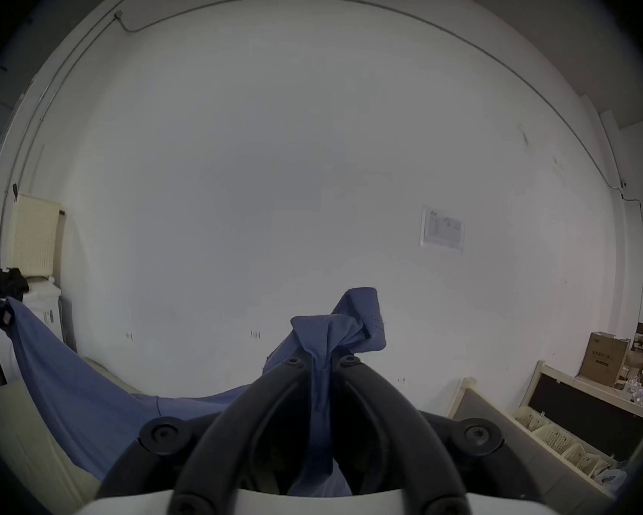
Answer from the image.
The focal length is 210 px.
In camera coordinates, the spot at (426, 146) has a depth of 762 mm.
Looking through the camera, the spot at (282, 115) is about 739 mm away.
The picture puts the spot at (182, 377) at a depth of 697 mm.
The camera's distance to the spot at (431, 322) comes out to 758 mm.
The spot at (197, 258) is at a depth of 720 mm.
A straight line from the spot at (282, 115) to the spot at (197, 258) would be 660 mm long.
From the lens, the spot at (357, 80) is about 755 mm away.
